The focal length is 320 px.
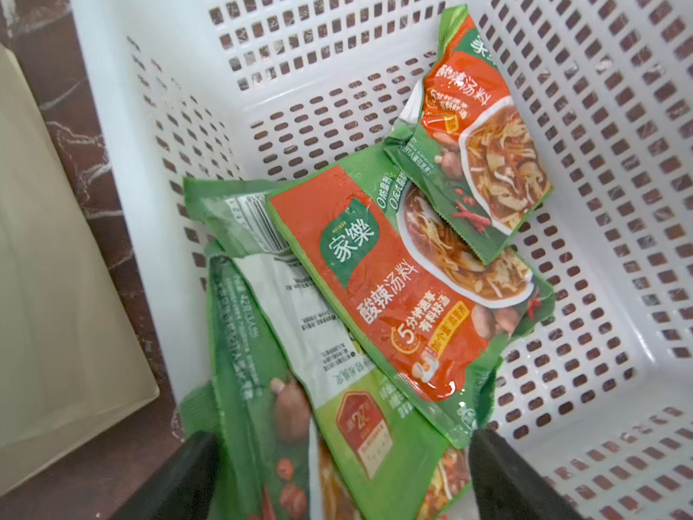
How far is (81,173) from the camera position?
0.23 metres

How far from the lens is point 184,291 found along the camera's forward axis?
0.12m

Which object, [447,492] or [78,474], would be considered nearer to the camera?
[447,492]

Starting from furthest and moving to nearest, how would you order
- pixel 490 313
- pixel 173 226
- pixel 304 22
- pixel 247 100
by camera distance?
pixel 247 100 > pixel 304 22 > pixel 490 313 > pixel 173 226

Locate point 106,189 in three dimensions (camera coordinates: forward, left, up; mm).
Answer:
(231, 174, 48)

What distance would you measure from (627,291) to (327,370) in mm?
207

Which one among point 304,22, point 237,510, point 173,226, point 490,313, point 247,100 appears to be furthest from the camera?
point 247,100

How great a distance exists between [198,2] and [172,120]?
0.07m

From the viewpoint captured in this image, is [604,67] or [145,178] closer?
[145,178]

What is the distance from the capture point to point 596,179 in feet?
0.67

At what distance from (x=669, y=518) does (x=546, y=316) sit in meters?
0.10

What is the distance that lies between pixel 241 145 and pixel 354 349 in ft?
0.54

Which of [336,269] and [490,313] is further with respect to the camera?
[490,313]

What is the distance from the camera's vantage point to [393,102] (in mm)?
243

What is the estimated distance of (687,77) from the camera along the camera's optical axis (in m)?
0.16

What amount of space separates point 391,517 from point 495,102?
234 mm

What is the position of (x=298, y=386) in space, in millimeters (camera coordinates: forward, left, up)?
(111, 17, -41)

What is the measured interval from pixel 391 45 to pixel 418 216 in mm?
133

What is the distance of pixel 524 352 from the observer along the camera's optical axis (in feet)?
0.68

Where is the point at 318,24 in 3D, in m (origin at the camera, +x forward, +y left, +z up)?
(0.213, 0.019, 0.146)

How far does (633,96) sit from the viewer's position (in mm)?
176

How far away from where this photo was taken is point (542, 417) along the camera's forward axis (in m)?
0.20

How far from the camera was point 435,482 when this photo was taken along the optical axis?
131mm
